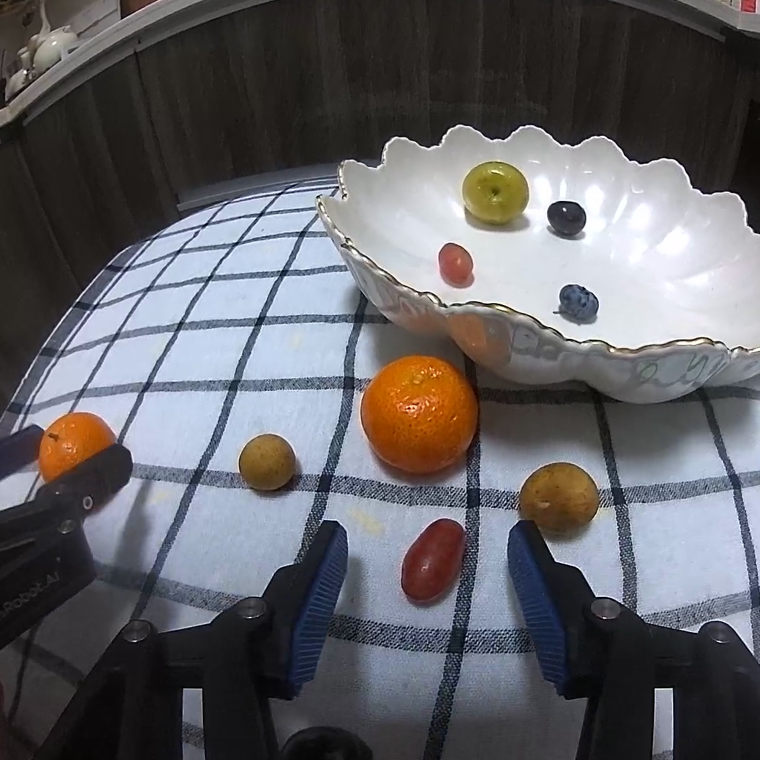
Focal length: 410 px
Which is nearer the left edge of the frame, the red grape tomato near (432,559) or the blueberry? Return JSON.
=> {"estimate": "the red grape tomato"}
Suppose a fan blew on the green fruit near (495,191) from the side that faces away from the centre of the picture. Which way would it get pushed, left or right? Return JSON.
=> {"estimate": "left"}
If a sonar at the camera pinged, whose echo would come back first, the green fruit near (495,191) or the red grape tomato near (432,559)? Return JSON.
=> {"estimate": "the red grape tomato"}
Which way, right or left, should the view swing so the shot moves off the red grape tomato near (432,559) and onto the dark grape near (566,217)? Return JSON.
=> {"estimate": "right"}
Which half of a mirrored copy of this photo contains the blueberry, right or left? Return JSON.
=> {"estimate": "left"}
